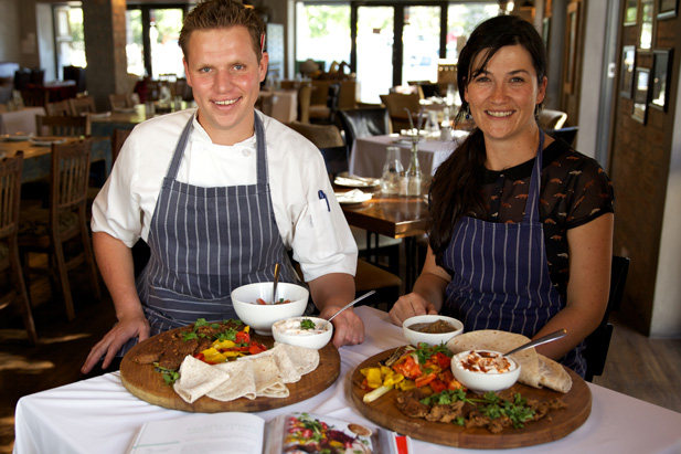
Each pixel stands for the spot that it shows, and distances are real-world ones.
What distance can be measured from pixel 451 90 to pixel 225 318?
17.2 feet

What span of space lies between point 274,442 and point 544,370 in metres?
0.50

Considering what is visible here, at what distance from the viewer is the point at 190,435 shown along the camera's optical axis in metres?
1.09

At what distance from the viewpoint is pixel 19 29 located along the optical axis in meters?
16.1

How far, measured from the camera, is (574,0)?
784 cm

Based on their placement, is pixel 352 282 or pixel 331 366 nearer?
pixel 331 366

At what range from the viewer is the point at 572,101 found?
773 cm

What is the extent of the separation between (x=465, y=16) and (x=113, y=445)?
14701mm

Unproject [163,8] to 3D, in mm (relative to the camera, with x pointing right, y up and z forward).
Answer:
(-3983, 4929, 16031)

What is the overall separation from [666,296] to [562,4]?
22.1ft

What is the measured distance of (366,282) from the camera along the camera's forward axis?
2.94 meters

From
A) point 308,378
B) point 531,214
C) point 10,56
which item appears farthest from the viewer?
point 10,56

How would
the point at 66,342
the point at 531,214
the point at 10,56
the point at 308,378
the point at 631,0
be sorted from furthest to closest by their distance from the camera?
the point at 10,56, the point at 631,0, the point at 66,342, the point at 531,214, the point at 308,378

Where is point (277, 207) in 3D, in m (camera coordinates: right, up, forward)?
(-0.17, 0.05, 1.89)

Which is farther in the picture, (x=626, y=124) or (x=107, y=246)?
(x=626, y=124)

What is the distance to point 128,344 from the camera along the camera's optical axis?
1.76 meters

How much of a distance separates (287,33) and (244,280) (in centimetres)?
1418

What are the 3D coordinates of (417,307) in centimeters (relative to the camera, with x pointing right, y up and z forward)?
(18, -19, 170)

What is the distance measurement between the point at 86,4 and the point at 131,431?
8.93 metres

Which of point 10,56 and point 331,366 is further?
point 10,56

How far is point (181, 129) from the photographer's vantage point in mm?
1920

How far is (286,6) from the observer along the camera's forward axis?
1515cm

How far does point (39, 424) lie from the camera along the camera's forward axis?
4.03 feet
